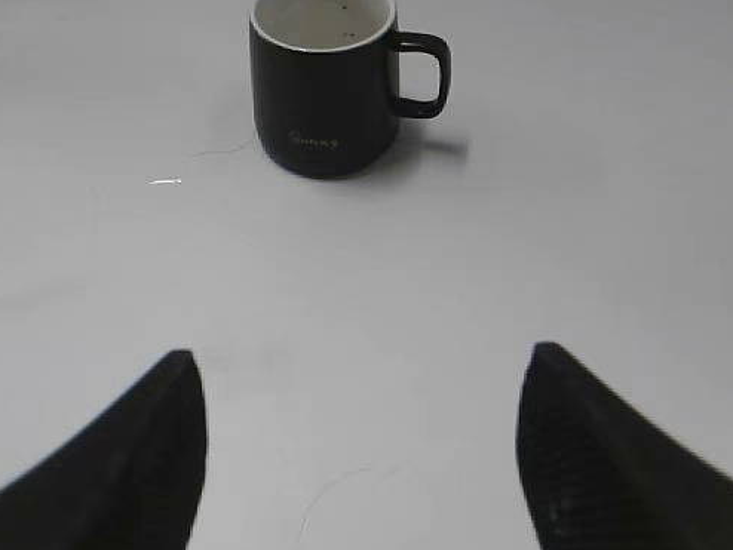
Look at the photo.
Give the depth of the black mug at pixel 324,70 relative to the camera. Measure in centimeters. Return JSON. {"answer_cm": 36.8}
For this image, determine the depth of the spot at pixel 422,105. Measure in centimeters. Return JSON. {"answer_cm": 42.3}
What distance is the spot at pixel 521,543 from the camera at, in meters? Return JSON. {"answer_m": 0.307}
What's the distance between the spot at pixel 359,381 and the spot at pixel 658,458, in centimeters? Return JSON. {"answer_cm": 26.9}
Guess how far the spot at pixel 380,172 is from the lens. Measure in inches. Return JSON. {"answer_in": 16.9}
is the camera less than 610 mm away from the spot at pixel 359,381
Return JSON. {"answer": true}
